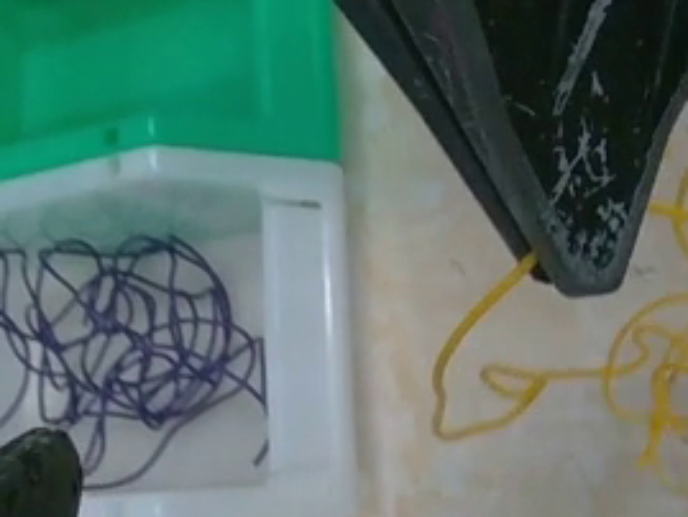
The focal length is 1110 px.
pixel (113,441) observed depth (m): 0.432
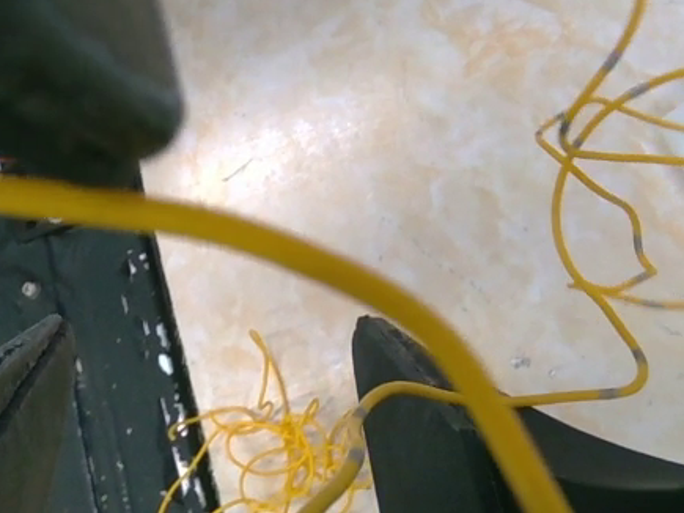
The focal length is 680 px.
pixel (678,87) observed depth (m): 0.350
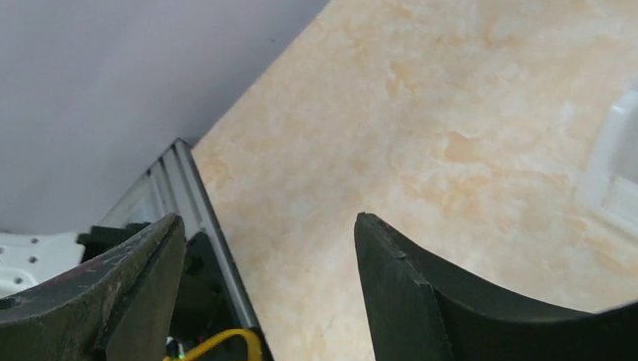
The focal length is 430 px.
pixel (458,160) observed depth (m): 0.370
